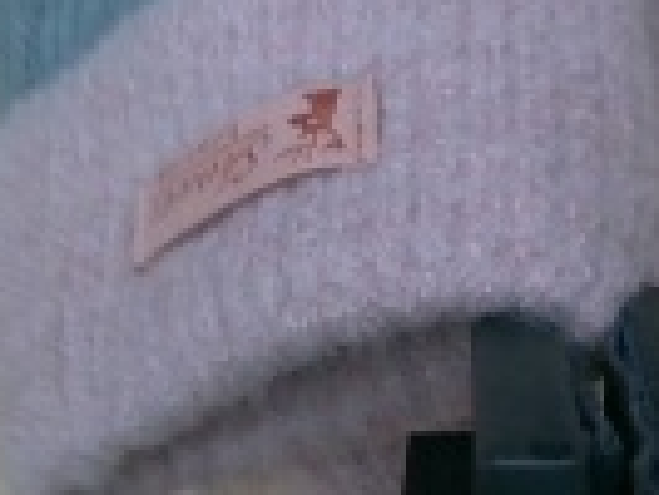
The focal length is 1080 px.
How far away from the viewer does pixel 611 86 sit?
0.093 metres

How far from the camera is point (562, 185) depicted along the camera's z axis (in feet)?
0.291

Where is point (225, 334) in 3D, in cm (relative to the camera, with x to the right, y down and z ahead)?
(-0.8, 0.7, 9.1)

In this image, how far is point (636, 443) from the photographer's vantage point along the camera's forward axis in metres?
0.078

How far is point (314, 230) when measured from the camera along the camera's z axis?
0.090 m

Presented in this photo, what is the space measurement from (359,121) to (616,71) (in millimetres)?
23

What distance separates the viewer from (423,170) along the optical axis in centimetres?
9.0

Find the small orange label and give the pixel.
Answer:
(260, 165)

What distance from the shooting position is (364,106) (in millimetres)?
93

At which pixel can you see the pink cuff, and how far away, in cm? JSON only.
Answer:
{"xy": [438, 200], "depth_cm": 8.9}

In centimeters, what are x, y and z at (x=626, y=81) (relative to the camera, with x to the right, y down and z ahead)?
(2.7, -1.5, 9.4)

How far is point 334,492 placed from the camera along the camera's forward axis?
143 millimetres

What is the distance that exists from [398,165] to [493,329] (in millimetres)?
16

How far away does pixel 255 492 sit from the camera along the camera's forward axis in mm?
148
